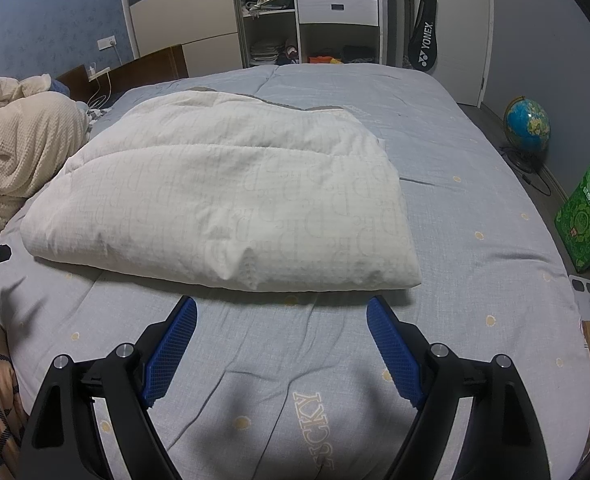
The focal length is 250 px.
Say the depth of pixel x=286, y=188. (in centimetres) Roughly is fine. 19
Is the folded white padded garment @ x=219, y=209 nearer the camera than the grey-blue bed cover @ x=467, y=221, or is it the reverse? folded white padded garment
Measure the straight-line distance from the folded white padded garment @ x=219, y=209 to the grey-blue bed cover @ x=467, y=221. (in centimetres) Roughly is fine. 27
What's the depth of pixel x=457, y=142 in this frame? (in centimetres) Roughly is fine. 38
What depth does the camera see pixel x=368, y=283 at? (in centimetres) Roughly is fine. 17
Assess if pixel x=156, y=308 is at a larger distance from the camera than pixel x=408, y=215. No
